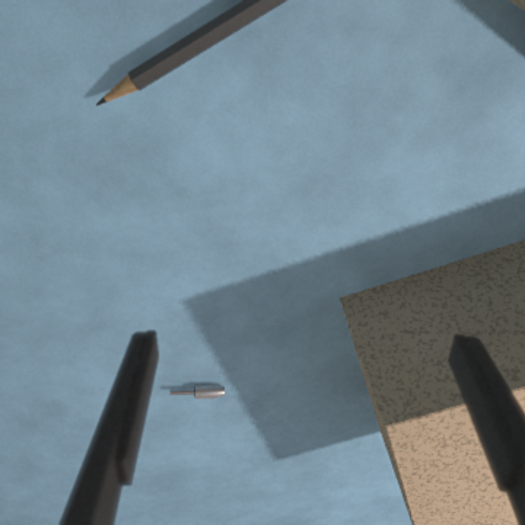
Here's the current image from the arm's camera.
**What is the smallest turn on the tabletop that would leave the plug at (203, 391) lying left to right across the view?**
Approximately 8°

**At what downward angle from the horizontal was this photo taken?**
Approximately 49°

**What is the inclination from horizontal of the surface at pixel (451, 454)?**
Approximately 0°

